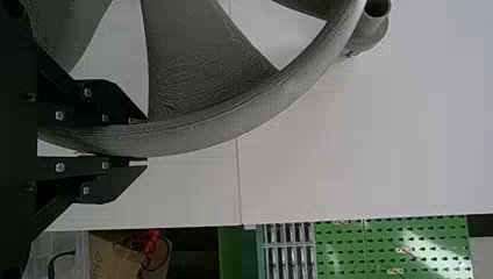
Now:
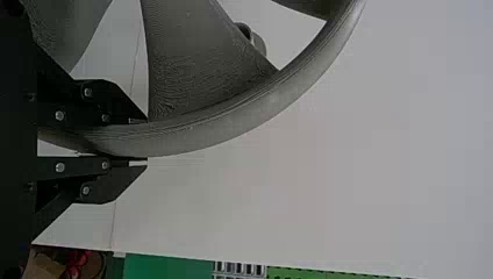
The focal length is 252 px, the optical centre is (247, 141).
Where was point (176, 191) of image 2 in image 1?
[297, 162]
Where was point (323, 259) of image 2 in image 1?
[441, 206]
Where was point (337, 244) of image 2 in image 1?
[452, 191]
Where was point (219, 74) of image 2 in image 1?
moved
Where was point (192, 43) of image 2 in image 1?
moved
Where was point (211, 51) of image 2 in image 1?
moved
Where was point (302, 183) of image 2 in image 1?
[414, 141]
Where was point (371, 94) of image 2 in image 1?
[469, 53]
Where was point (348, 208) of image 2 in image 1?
[458, 159]
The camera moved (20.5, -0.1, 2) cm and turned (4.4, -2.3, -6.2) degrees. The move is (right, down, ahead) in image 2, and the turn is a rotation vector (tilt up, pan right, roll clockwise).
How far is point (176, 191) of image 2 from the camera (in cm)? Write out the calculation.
Same point in image 1: (297, 162)
Lens distortion: small
With the camera's turn undone = (297, 162) rotated by (-4.4, 2.3, 6.2) degrees = (304, 188)
Disparity in x = 304 - 176 = 128 px
Pixels from centre = 304 - 247 = 57 px
Depth = (focal length · move right - pixels from centre · move ahead) / disparity = (252 · 20.5 - 57 · 2) / 128 = (5166 - 114) / 128 = 5052 / 128 = 39.5 cm
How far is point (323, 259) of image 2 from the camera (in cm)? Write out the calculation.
Same point in image 1: (441, 206)
Lens distortion: small
With the camera's turn undone = (441, 206) rotated by (-4.4, 2.3, 6.2) degrees = (453, 252)
Disparity in x = 453 - 323 = 130 px
Pixels from centre = 453 - 247 = 206 px
Depth = (focal length · move right - pixels from centre · move ahead) / disparity = (252 · 20.5 - 206 · 2) / 130 = (5166 - 412) / 130 = 4754 / 130 = 36.6 cm
